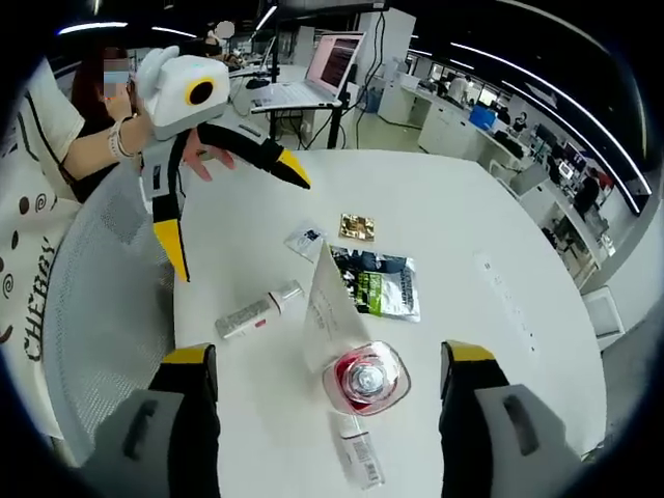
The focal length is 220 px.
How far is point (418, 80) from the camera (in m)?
2.53
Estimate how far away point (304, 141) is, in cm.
195.6
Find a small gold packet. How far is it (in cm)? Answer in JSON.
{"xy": [356, 227], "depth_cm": 40.4}
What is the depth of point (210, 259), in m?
0.32
